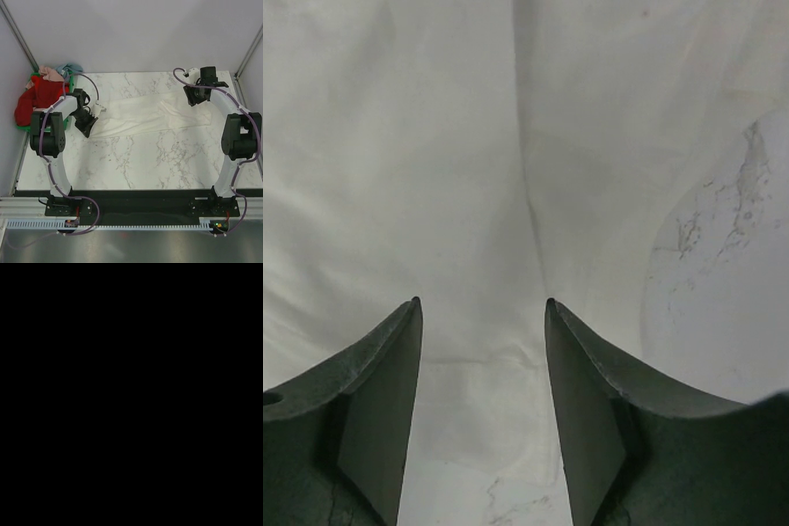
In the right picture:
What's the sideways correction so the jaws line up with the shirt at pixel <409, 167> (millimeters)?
Just about 32 mm to the left.
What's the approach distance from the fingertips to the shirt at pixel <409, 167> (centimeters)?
7.6 cm from the fingertips.
